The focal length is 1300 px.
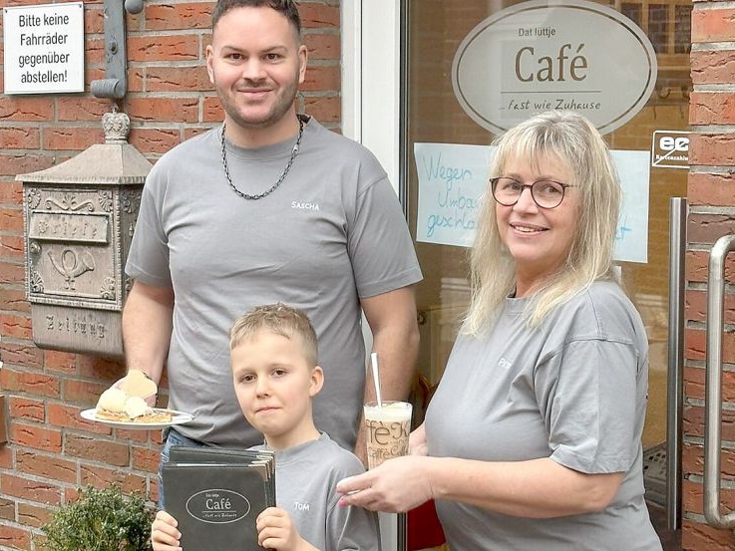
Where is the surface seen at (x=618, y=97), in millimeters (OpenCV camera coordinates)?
(638, -454, 3332)

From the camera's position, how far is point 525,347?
2.42m

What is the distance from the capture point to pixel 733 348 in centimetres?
294

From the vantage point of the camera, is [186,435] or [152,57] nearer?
[186,435]

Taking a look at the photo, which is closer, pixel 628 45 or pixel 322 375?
pixel 322 375

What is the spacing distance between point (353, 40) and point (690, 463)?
1565 millimetres

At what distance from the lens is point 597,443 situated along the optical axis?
2.30 meters

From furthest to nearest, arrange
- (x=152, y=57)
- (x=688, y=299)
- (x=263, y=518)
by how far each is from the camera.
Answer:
(x=152, y=57)
(x=688, y=299)
(x=263, y=518)

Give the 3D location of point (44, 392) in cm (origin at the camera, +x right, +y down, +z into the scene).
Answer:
(-110, 40, 442)

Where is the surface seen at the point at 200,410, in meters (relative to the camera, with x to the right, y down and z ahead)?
(-0.41, 0.33, 3.17)

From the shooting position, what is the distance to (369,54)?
3.78m

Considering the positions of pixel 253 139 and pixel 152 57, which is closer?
pixel 253 139

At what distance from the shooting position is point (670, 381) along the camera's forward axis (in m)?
2.93

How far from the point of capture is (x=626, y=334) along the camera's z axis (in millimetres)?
2352

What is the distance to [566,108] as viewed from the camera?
11.3 feet

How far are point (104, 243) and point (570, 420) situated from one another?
191cm

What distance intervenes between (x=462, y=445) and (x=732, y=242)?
815 mm

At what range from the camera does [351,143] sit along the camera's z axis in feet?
10.6

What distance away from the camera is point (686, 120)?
3.21 m

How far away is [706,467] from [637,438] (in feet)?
1.64

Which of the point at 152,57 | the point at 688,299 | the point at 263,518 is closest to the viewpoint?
the point at 263,518

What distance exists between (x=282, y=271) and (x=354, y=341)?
26 centimetres

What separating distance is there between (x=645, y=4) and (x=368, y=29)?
0.85 metres
